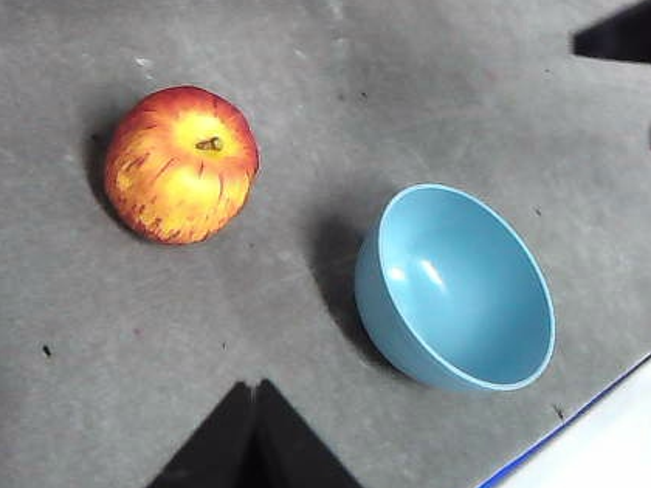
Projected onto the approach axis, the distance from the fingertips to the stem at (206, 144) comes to 22 cm.
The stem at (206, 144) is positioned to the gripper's left.
